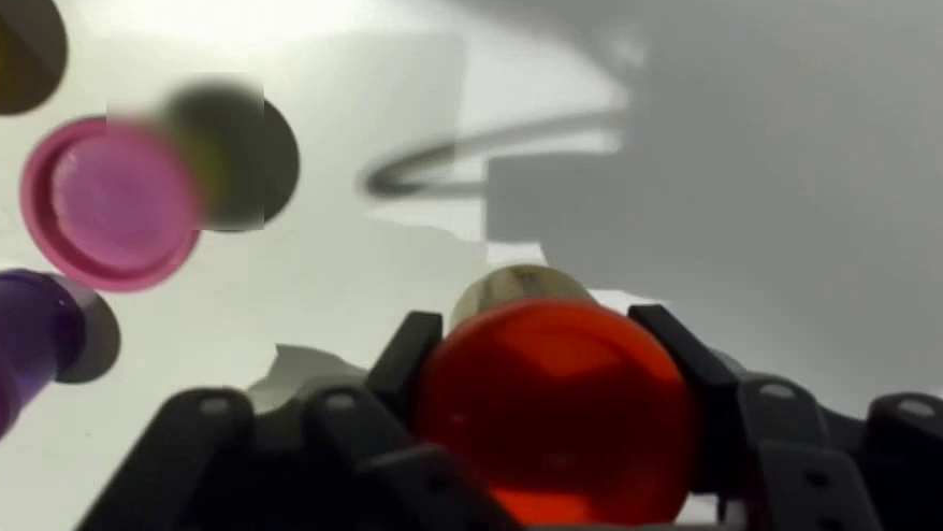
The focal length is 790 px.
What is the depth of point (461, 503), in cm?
9.2
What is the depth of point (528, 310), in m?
0.137
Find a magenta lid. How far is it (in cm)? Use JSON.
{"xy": [111, 199], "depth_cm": 21.9}
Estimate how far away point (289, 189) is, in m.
0.265
